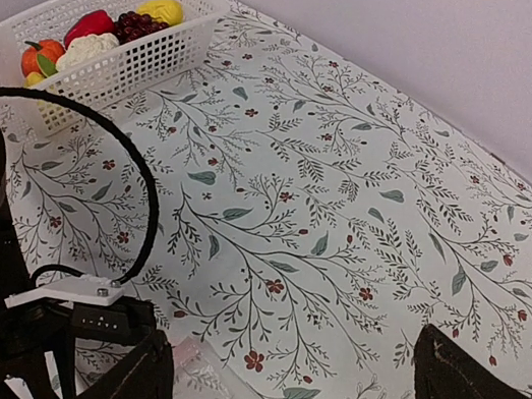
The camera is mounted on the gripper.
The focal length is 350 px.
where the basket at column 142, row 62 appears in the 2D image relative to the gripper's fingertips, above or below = above
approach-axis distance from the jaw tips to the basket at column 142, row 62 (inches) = 14.9
